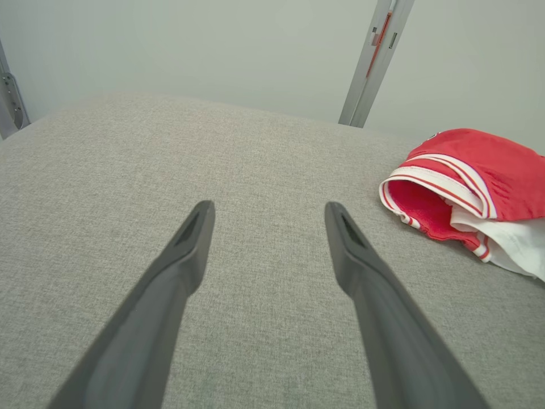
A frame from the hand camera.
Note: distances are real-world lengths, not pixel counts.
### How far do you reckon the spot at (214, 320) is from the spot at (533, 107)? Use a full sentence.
The segment joining the spot at (214, 320) and the spot at (533, 107) has a length of 97.3 centimetres.

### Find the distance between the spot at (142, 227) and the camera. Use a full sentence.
The z-distance from the camera to the spot at (142, 227) is 22.4 centimetres.

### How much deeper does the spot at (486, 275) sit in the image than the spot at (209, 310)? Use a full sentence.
The front-to-back separation from the spot at (209, 310) back to the spot at (486, 275) is 6.2 centimetres.

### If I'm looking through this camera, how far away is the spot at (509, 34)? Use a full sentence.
The depth at the spot at (509, 34) is 63.0 centimetres.

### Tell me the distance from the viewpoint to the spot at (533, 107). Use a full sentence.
The estimated depth of the spot at (533, 107) from the camera is 72.9 centimetres.

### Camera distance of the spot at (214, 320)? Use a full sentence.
Measured from the camera, the spot at (214, 320) is 18.5 centimetres away.

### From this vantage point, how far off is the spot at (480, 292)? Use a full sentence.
Seen from the camera, the spot at (480, 292) lies at a depth of 23.6 centimetres.

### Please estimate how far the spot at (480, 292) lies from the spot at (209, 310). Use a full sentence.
The 3D distance between the spot at (480, 292) and the spot at (209, 310) comes to 22.1 centimetres.

